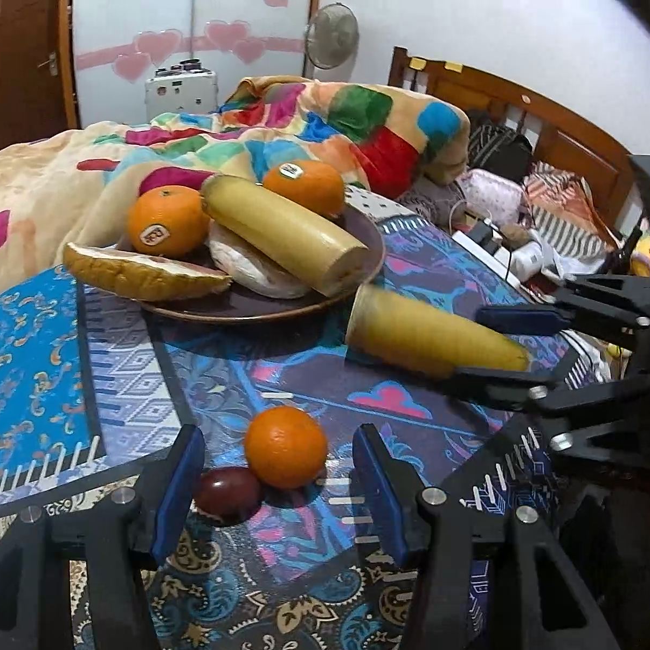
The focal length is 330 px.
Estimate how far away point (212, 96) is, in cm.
124.9
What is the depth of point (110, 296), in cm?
20.4
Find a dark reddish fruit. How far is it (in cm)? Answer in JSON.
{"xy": [229, 492], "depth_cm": 11.2}
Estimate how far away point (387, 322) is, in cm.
14.7
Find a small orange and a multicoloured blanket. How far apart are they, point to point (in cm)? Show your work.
Small orange: at (285, 446), depth ≈ 11.3 cm
Multicoloured blanket: at (13, 244), depth ≈ 33.0 cm
Offset across the image ≈ 40.9 cm
Depth offset = 33.0 − 11.3 = 21.7 cm
Distance = √(offset across the image² + depth offset²) = √(40.9² + 21.7²) = 46.3 cm
